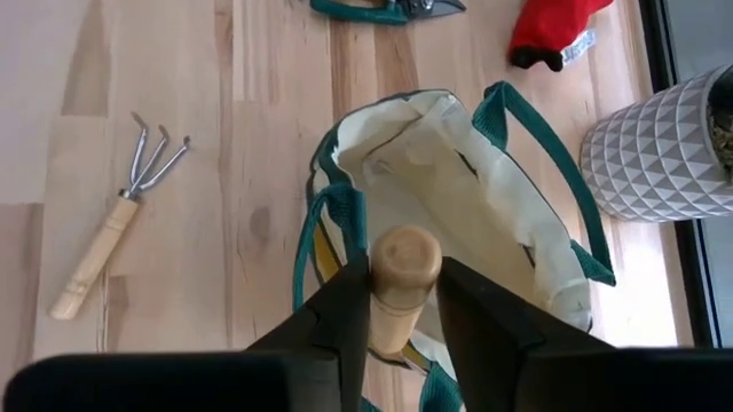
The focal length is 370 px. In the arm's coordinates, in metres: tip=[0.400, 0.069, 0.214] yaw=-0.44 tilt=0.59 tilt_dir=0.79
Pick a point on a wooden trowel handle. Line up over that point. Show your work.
Wooden trowel handle: at (403, 266)
Spot straight below the gripper: (409, 269)
Offset right in the image ≈ -0.008 m
Offset up in the image ≈ 0.001 m
Image right, in the arm's axes = (cos(yaw), sin(yaw)) = (cos(-0.44), sin(-0.44)) = (0.905, -0.426)
Image up, in the arm's axes = (-sin(yaw), cos(yaw)) = (0.426, 0.905)
Move = offset right × image right + offset up × image up = -0.008 × (0.905, -0.426) + 0.001 × (0.426, 0.905) = (-0.007, 0.004) m
New position = tip + move = (0.400, 0.069) + (-0.007, 0.004) = (0.393, 0.073) m
Distance to move = √((-0.007)² + 0.004²) = 0.008 m
Lined up before the move (within 0.02 m)? 0.008 < 0.02, so yes
